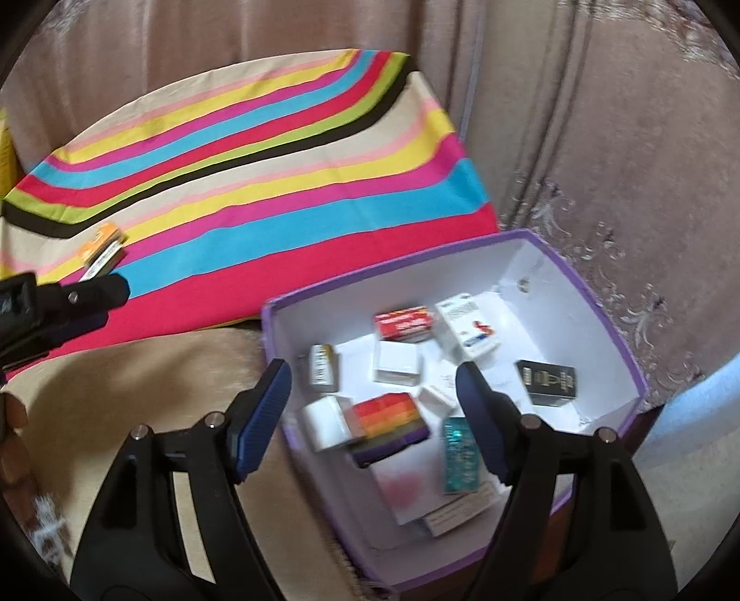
Operator: Where, right or left, would the striped cloth at (250, 182) be in a top-bottom flipped copy of the picture?
Robot: left
Operator: Suppose you trimmed away the left half of the picture. Would most of the striped cloth at (250, 182) remain?
Robot: no
